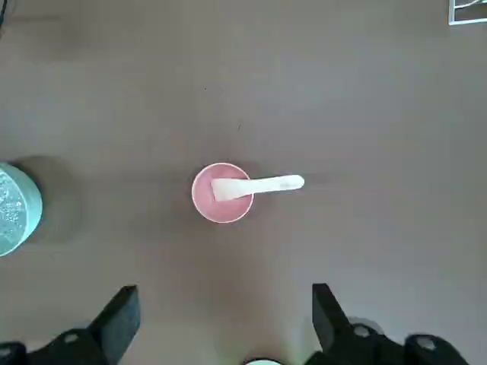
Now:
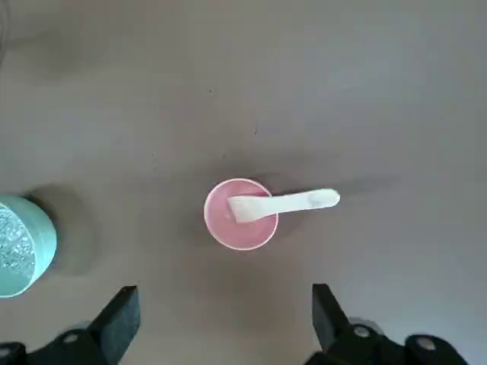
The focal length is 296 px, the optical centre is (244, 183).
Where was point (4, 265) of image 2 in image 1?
out of view
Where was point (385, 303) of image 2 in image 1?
[329, 271]
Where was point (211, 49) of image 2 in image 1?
[210, 53]
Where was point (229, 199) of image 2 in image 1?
[213, 180]
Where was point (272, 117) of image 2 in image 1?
[255, 115]
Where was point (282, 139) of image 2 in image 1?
[261, 134]
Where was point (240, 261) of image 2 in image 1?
[216, 234]
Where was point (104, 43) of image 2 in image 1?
[112, 33]
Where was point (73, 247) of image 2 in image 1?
[56, 217]
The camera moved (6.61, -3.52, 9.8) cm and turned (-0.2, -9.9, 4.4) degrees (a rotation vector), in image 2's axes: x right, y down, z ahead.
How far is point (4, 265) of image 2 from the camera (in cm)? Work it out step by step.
In image 1: out of view, so can't triangulate
Depth by eye ≈ 58.6 cm
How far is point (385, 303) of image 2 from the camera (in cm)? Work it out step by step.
In image 1: (329, 271)
Lens distortion: small
Without the rotation = (329, 271) rotated by (0.2, 9.9, -4.4) degrees = (395, 267)
Parallax in y = 267 - 303 = -36 px
Pixels from centre = 267 - 183 = 84 px
Depth = (focal length × move down - pixels from centre × move ahead) / parallax = (296 × (-3.52) - 84 × 9.8) / (-36) = (-1041.92 - 823.2) / (-36) = -1865.12 / (-36) = 51.8 cm
